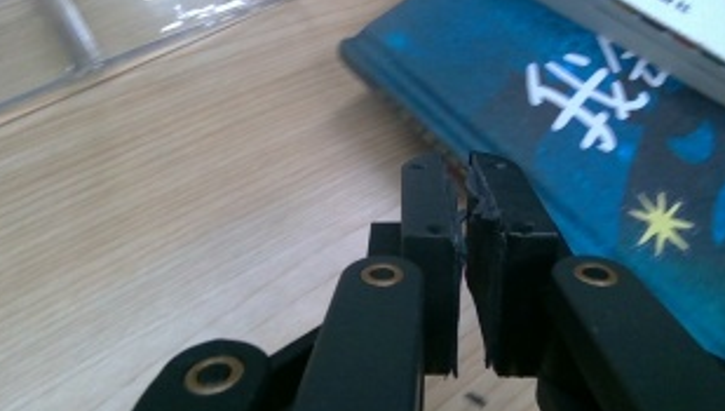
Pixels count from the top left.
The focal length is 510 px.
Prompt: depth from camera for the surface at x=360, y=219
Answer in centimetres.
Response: About 15.8cm

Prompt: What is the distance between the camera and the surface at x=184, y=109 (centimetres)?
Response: About 17.1cm

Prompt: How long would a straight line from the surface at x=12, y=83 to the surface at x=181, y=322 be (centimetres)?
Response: About 10.0cm

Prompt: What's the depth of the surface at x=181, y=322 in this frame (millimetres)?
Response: About 144mm

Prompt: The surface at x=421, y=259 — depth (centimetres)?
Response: About 7.7cm

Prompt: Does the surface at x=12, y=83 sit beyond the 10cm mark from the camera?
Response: Yes

